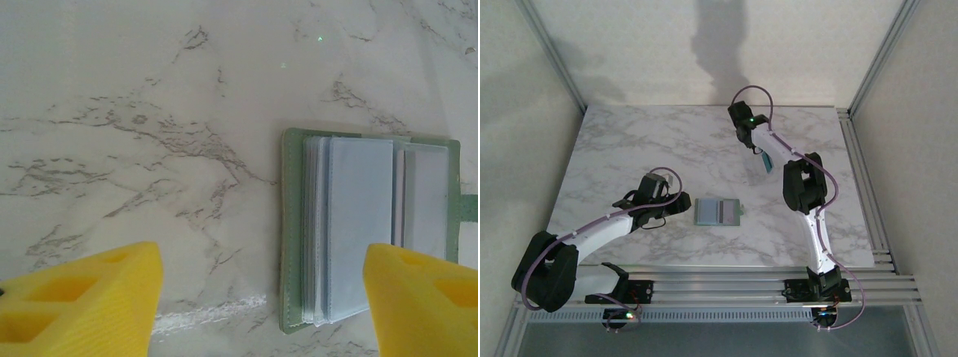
Query: Question for the scene: gripper goes 40 mm ahead in its facing direction — is the card holder located at (x=366, y=227) still beyond it?
Result: Yes.
Query: Is the pointing axis of your fingers within 36 mm of the card holder located at (x=366, y=227)?
Result: No.
